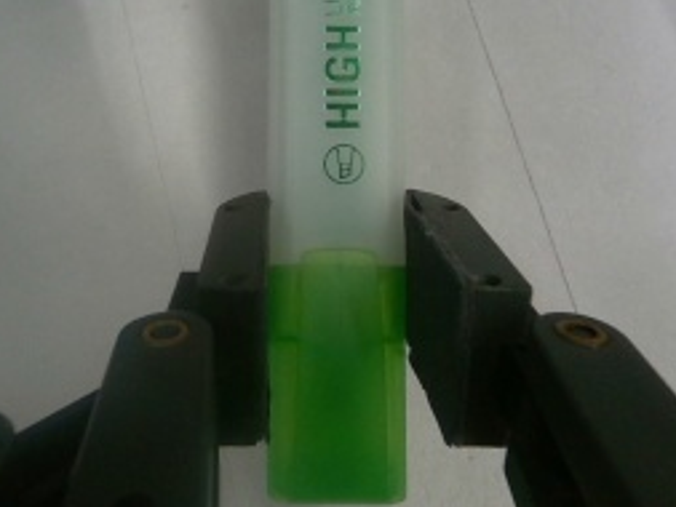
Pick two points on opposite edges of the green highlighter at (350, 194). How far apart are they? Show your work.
True size ≈ 1.9 cm
Edge pixels: (271, 194), (399, 194)
Apparent size = 399 - 271 = 128 px
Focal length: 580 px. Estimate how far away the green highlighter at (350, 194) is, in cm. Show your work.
Distance from the camera = focal length · true size / apparent size = 580 · 1.9 / 128 = 8.6 cm
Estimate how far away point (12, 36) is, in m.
0.148
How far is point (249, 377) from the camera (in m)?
0.074
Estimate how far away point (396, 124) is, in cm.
8.6
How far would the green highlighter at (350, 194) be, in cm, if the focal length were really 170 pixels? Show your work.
Distance from the camera = focal length · true size / apparent size = 170 · 1.9 / 128 = 2.5 cm
